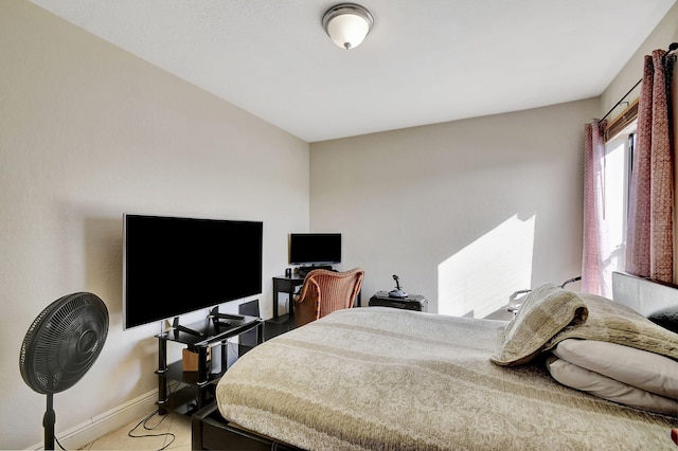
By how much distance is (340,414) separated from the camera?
39.9 inches

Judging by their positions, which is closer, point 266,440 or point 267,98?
point 266,440

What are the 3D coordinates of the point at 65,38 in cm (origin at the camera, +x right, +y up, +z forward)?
(-168, 115, 181)

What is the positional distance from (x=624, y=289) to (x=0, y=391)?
3.62m

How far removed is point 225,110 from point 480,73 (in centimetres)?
234

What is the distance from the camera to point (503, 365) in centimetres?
122

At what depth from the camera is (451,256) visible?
3461 millimetres

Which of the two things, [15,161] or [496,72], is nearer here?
[15,161]

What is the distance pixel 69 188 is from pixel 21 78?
2.04ft

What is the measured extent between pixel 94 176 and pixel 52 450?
1514 millimetres

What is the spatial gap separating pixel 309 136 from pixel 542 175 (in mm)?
2807

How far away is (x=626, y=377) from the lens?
3.15 feet

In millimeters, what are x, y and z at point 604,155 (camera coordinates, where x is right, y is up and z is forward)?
(2363, 627, 2625)

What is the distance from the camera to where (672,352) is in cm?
98

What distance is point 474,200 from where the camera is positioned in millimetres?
3381

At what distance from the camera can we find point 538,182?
123 inches

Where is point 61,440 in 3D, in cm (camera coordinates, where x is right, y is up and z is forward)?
(-164, -127, 174)

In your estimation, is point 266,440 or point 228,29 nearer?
point 266,440

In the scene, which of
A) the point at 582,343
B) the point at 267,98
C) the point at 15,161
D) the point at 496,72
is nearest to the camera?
the point at 582,343

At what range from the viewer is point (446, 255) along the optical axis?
3.48 m

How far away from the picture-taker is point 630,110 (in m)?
2.11

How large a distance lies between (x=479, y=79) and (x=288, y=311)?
3215 mm

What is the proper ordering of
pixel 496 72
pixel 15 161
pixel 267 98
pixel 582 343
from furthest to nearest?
pixel 267 98 → pixel 496 72 → pixel 15 161 → pixel 582 343
